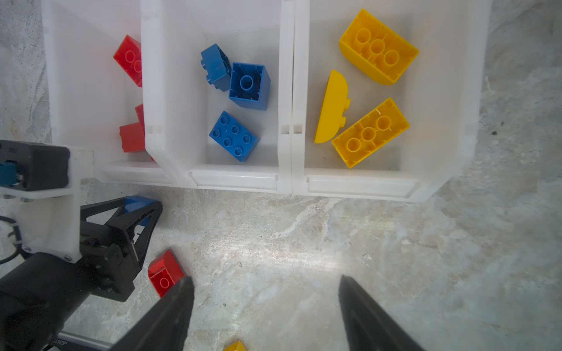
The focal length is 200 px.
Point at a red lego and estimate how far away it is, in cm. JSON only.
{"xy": [127, 54], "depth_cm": 23.6}
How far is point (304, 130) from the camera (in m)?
0.149
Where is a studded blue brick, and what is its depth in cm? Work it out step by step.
Pixel: (229, 133)
Endpoints: (216, 122), (251, 151)
Apparent span = sqrt((251 - 216)^2 + (151 - 122)^2) = 45 px
True span: about 5.1 cm
Depth = focal length * true span / apparent span = 200 * 5.1 / 45 = 22.7 cm
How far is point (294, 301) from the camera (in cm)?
24.6
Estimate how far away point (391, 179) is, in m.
0.174
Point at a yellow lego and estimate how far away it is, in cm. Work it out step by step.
Pixel: (373, 48)
Endpoints: (347, 28), (404, 71)
Apparent span = sqrt((404 - 347)^2 + (71 - 28)^2) = 71 px
True span: about 6.5 cm
Depth = focal length * true span / apparent span = 200 * 6.5 / 71 = 18.3 cm
